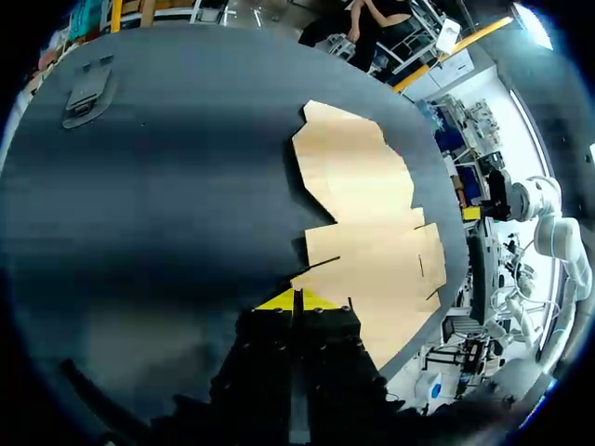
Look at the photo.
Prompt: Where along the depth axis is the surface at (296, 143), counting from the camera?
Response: 8.3 inches

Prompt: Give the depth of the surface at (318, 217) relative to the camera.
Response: 8.2 inches

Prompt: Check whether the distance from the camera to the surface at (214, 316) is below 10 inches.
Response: Yes

